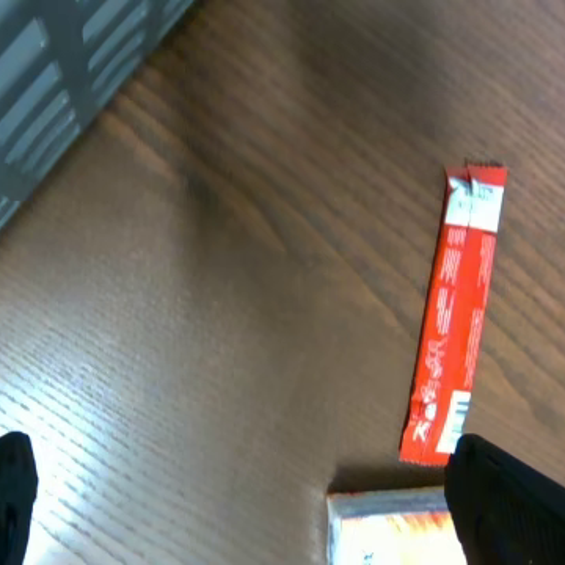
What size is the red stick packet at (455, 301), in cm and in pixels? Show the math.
Real size ≈ 15.8 cm
Endpoints: (428, 465), (478, 165)
Apparent size = √((478 - 428)² + (465 - 165)²) = 304 px
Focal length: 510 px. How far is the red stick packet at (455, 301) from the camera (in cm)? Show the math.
Distance = focal length · real size / apparent size = 510 · 15.8 / 304 = 26.5 cm
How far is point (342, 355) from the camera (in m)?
0.260
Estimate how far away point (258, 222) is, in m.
0.253
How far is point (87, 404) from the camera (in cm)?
24.3
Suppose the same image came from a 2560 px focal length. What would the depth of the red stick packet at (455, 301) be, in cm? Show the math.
Distance = focal length · real size / apparent size = 2560 · 15.8 / 304 = 133.1 cm
